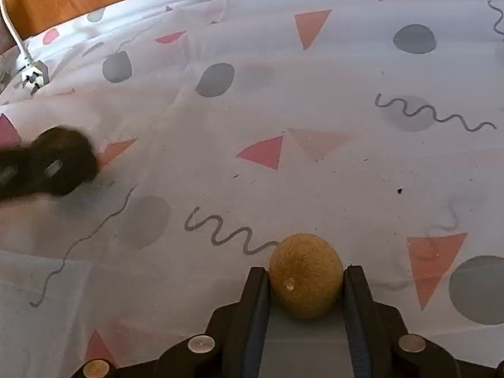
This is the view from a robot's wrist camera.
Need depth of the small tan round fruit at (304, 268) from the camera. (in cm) 11
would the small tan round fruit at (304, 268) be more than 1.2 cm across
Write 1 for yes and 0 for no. 1
